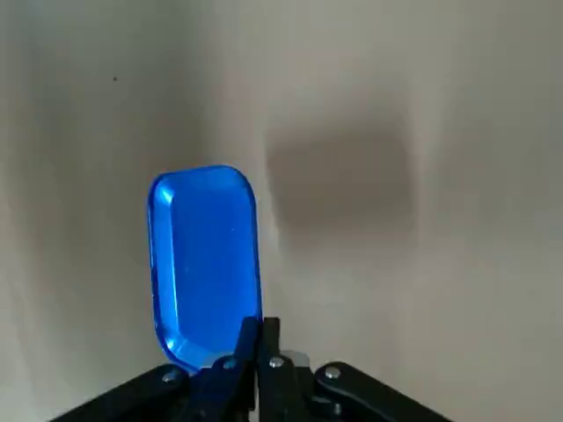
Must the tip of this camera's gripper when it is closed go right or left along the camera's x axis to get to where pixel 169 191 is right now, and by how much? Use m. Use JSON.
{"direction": "left", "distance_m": 0.048}

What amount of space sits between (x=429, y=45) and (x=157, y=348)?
1.173 ft

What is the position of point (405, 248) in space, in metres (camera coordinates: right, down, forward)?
(0.082, 0.024, 0.227)

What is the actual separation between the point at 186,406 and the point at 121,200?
0.928 feet

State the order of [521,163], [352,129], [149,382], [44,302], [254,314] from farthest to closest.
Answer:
[44,302]
[352,129]
[521,163]
[254,314]
[149,382]

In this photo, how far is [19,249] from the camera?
420 millimetres

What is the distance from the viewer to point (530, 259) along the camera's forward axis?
0.651 ft

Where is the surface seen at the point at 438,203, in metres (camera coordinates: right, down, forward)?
(0.097, -0.006, 0.212)

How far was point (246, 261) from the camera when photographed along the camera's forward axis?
16.6cm

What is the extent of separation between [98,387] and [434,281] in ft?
1.352

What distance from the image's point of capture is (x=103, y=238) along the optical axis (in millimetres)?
351

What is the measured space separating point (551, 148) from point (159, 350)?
366mm

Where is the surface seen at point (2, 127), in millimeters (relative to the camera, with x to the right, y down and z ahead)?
(-317, -97, 383)

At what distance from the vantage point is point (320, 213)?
0.806 ft

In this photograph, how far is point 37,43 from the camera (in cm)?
32.9

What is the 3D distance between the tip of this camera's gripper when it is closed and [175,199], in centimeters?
7.7

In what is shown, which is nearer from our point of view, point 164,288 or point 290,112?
point 164,288

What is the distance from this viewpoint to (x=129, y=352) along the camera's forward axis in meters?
0.373

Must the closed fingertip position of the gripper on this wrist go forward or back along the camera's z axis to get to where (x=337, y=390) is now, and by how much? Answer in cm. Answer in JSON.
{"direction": "back", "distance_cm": 6.1}

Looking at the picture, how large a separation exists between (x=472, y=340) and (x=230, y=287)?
0.547 feet

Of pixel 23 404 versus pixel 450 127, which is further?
pixel 23 404

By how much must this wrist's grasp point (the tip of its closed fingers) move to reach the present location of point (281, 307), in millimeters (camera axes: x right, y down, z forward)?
(7, 23, 122)

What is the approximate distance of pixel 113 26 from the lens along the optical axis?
0.287 metres

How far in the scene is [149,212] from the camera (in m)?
0.175

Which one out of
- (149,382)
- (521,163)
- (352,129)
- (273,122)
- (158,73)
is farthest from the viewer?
(158,73)

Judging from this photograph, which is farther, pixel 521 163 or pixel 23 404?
pixel 23 404

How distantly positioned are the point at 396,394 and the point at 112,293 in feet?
1.140
